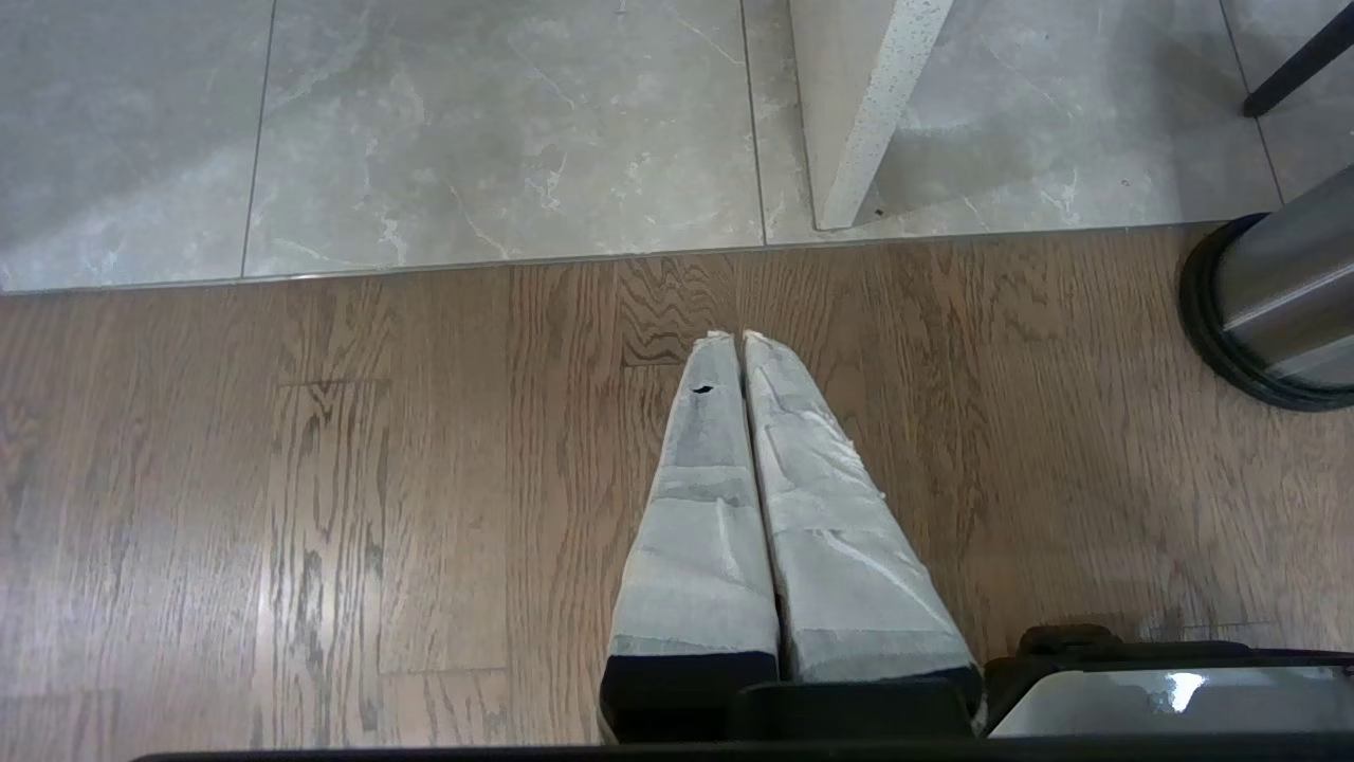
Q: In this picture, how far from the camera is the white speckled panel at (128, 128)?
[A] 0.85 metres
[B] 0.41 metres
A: A
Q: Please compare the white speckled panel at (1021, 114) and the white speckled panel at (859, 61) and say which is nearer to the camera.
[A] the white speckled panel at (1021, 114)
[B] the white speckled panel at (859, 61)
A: B
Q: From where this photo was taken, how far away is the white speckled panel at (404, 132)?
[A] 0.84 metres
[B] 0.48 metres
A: A
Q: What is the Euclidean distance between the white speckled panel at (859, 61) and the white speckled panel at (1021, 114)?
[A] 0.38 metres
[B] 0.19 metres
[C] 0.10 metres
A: A
